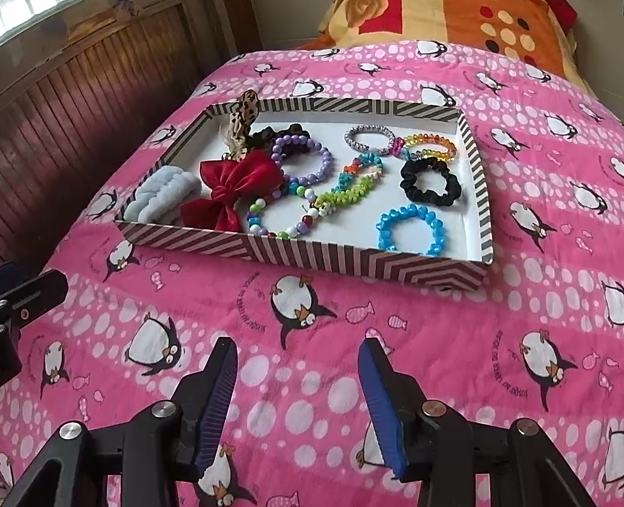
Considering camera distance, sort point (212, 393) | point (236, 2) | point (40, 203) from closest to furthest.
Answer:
point (212, 393), point (40, 203), point (236, 2)

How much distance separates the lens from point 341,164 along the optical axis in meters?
0.328

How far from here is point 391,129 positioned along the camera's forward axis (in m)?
0.361

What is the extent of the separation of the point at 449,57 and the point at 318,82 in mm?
223

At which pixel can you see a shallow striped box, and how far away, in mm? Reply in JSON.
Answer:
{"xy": [342, 259], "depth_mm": 226}

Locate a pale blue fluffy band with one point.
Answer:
[166,193]

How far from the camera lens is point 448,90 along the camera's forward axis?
0.397 m

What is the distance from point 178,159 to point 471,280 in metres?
0.332

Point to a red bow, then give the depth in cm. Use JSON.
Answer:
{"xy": [240, 185], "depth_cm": 29.3}

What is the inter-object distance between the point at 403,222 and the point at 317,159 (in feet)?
0.410

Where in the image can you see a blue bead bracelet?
(410,231)

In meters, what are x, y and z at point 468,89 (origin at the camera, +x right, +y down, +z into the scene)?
(0.232, -0.241, 0.394)

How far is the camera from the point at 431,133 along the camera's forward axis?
1.151ft

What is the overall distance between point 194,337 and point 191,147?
0.825 feet

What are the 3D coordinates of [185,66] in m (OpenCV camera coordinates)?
(-0.285, -0.436, 0.621)

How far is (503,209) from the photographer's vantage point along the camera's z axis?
27.1 centimetres

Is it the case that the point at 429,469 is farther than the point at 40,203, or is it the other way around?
the point at 40,203

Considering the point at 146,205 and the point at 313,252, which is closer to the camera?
the point at 313,252

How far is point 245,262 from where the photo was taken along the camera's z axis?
26.4cm

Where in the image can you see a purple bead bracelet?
(302, 158)

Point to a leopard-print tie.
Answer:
[245, 117]

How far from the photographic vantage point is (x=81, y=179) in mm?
449

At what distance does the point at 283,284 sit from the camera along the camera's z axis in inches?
9.70
